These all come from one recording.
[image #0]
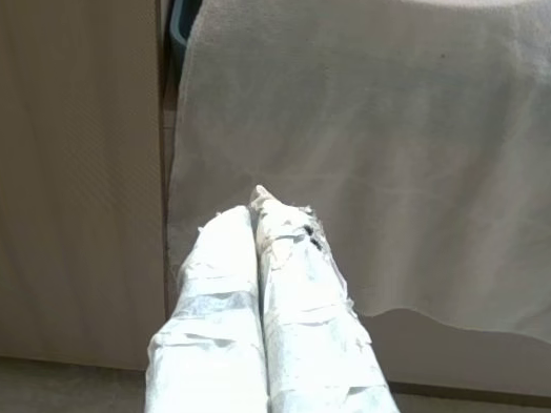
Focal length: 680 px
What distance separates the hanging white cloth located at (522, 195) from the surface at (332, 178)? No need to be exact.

115 millimetres

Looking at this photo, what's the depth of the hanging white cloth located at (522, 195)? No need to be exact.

425 millimetres

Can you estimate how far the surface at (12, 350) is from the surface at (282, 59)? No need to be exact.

450 millimetres

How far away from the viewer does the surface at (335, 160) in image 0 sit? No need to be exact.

411 millimetres

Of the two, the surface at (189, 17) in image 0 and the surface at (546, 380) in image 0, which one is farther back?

the surface at (546, 380) in image 0

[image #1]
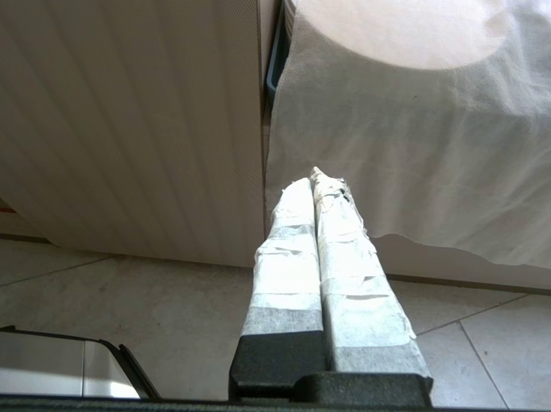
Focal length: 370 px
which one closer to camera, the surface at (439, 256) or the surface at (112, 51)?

the surface at (112, 51)

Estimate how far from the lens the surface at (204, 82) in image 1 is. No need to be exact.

327 millimetres

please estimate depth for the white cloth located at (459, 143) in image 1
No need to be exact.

368 millimetres

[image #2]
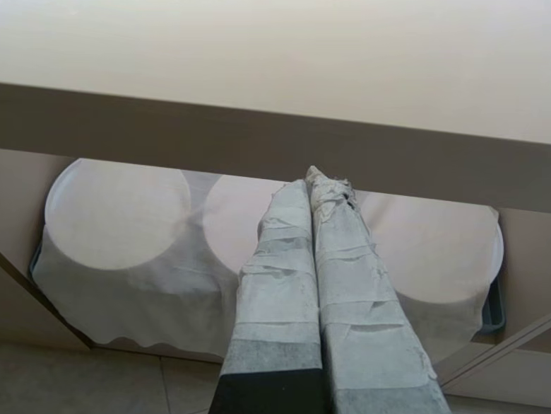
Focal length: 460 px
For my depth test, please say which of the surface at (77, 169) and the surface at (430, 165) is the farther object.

the surface at (77, 169)

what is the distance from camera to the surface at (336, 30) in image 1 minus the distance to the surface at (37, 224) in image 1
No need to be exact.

-284 millimetres

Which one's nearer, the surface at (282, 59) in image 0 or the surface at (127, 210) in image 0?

the surface at (282, 59) in image 0

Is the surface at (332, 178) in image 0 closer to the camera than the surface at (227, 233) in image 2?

yes

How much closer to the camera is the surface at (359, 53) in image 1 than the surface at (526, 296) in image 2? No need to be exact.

348 millimetres

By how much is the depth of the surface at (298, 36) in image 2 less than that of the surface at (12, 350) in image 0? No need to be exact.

269 millimetres

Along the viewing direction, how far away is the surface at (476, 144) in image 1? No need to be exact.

366 millimetres

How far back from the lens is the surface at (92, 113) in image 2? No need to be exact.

354 millimetres

